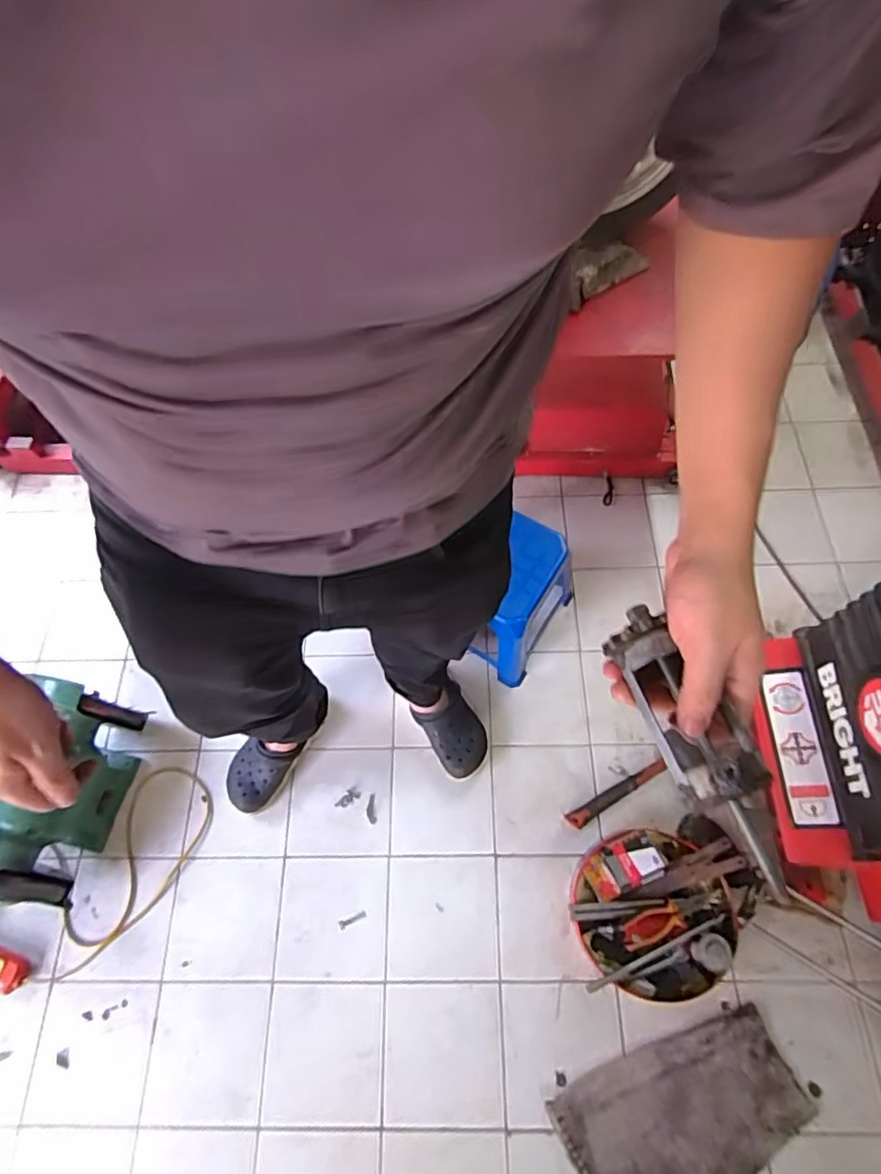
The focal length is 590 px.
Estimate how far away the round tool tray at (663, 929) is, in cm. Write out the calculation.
Endpoints: (653, 829), (653, 1003)
Real span ≈ 29.8 cm
Span in pixels = 1003 − 829 = 174 px
Distance = focal length × real span ÷ span in pixels = 590 × 29.8 ÷ 174 = 101.0 cm
